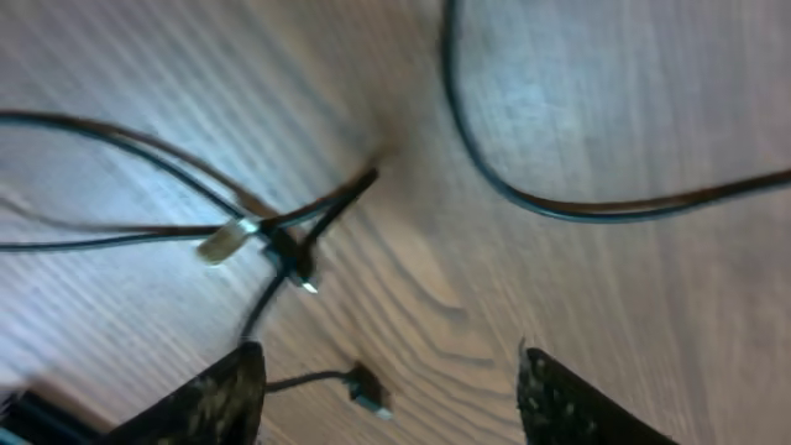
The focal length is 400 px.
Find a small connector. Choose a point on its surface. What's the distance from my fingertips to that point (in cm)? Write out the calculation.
Where the fingertips would meet: pixel (392, 365), depth ≈ 9.5 cm
Small connector: pixel (368, 394), depth ≈ 20.4 cm
Ahead = object depth − fingertip depth = 20.4 − 9.5 = 10.9 cm
Right of the fingertips ≈ -1.3 cm
Down from the fingertips ≈ 5.4 cm
Straight-line distance = √(ahead² + right² + down²) = √(10.9² + (-1.3)² + 5.4²) = 12.2 cm
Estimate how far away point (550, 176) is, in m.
0.148
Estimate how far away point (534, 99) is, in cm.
13.3
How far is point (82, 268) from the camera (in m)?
0.162
